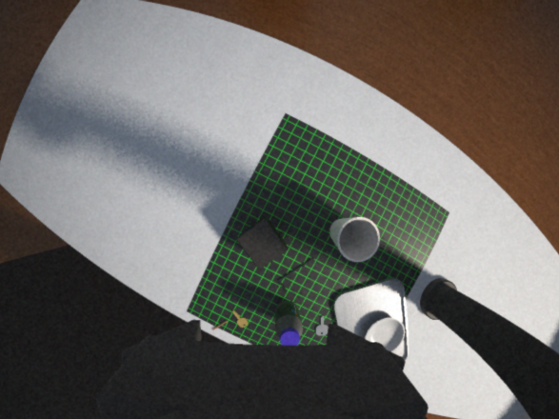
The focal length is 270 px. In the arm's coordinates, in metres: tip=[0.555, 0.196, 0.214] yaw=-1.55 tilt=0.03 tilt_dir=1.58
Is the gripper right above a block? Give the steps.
Block: at (262, 243)
Going straight down, the gripper lands at: (270, 252)
Offset right in the image ≈ -0.013 m
Offset up in the image ≈ 0.012 m
Image right, in the arm's axes = (cos(yaw), sin(yaw)) = (cos(-1.55), sin(-1.55)) = (0.021, -1.000)
Image up, in the arm's axes = (-sin(yaw), cos(yaw)) = (1.000, 0.021)
Move = offset right × image right + offset up × image up = -0.013 × (0.021, -1.000) + 0.012 × (1.000, 0.021) = (0.012, 0.013) m
New position = tip + move = (0.555, 0.196) + (0.012, 0.013) = (0.567, 0.209) m
Distance to move = √(0.012² + 0.013²) = 0.018 m
Lined up (within 0.02 m)? 0.018 < 0.02, so yes
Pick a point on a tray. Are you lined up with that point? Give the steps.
Tray: at (372, 309)
Going straight down, the gripper lands at: (270, 252)
Offset right in the image ≈ 0.204 m
Offset up in the image ≈ -0.125 m
Image right, in the arm's axes = (cos(yaw), sin(yaw)) = (cos(-1.55), sin(-1.55)) = (0.021, -1.000)
Image up, in the arm's axes = (-sin(yaw), cos(yaw)) = (1.000, 0.021)
Move = offset right × image right + offset up × image up = 0.204 × (0.021, -1.000) + (-0.125) × (1.000, 0.021) = (-0.121, -0.207) m
New position = tip + move = (0.555, 0.196) + (-0.121, -0.207) = (0.434, -0.011) m
Distance to move = √((-0.121)² + (-0.207)²) = 0.240 m
Lined up (within 0.02 m)? 0.240 ≥ 0.02, so no
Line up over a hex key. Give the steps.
Hex key: at (292, 271)
Going straight down, the gripper lands at: (270, 252)
Offset right in the image ≈ 0.041 m
Offset up in the image ≈ -0.051 m
Image right, in the arm's axes = (cos(yaw), sin(yaw)) = (cos(-1.55), sin(-1.55)) = (0.021, -1.000)
Image up, in the arm's axes = (-sin(yaw), cos(yaw)) = (1.000, 0.021)
Move = offset right × image right + offset up × image up = 0.041 × (0.021, -1.000) + (-0.051) × (1.000, 0.021) = (-0.050, -0.042) m
New position = tip + move = (0.555, 0.196) + (-0.050, -0.042) = (0.505, 0.154) m
Distance to move = √((-0.050)² + (-0.042)²) = 0.065 m
Lined up before moving (within 0.02 m)? 0.065 ≥ 0.02, so no
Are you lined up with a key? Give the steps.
Key: at (241, 320)
Going straight down, the gripper lands at: (270, 252)
Offset right in the image ≈ -0.052 m
Offset up in the image ≈ -0.152 m
Image right, in the arm's axes = (cos(yaw), sin(yaw)) = (cos(-1.55), sin(-1.55)) = (0.021, -1.000)
Image up, in the arm's axes = (-sin(yaw), cos(yaw)) = (1.000, 0.021)
Move = offset right × image right + offset up × image up = -0.052 × (0.021, -1.000) + (-0.152) × (1.000, 0.021) = (-0.153, 0.049) m
New position = tip + move = (0.555, 0.196) + (-0.153, 0.049) = (0.402, 0.245) m
Distance to move = √((-0.153)² + 0.049²) = 0.161 m
Lined up (within 0.02 m)? 0.161 ≥ 0.02, so no
